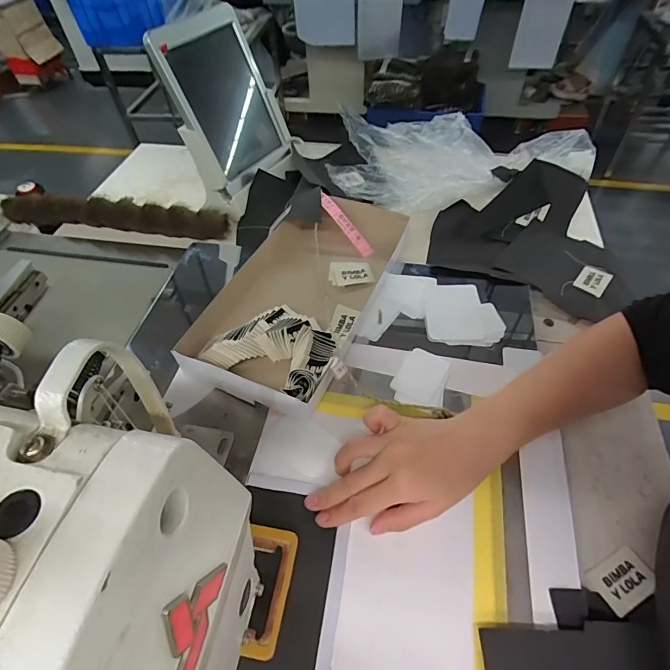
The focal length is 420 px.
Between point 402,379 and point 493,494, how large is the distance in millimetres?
136

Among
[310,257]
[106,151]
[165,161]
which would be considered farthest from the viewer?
[106,151]

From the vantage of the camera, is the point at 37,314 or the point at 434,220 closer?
the point at 37,314

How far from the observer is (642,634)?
0.30m

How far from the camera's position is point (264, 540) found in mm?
323

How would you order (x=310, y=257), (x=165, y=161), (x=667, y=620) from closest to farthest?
(x=667, y=620)
(x=310, y=257)
(x=165, y=161)

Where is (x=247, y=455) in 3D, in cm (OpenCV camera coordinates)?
(-8.2, 11.3, 38.9)

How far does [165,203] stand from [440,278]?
472 mm

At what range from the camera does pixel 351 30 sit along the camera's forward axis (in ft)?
5.64

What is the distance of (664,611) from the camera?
1.003ft

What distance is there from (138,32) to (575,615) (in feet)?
7.29

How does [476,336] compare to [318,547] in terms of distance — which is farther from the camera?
[476,336]

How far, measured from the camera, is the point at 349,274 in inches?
20.67

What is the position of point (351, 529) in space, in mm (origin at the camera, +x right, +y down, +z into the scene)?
(14, 160, 342)

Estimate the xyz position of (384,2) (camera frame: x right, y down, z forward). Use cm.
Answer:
(18.2, -123.3, 154.5)

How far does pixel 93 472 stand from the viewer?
12.0 cm

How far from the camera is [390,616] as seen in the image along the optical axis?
31.3 cm

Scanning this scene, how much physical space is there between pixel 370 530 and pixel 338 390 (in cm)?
13.8

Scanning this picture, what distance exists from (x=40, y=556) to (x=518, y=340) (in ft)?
1.52

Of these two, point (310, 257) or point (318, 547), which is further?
point (310, 257)

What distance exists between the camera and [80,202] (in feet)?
2.05

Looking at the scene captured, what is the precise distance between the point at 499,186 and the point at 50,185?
2556 mm

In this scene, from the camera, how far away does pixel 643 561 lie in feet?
1.12
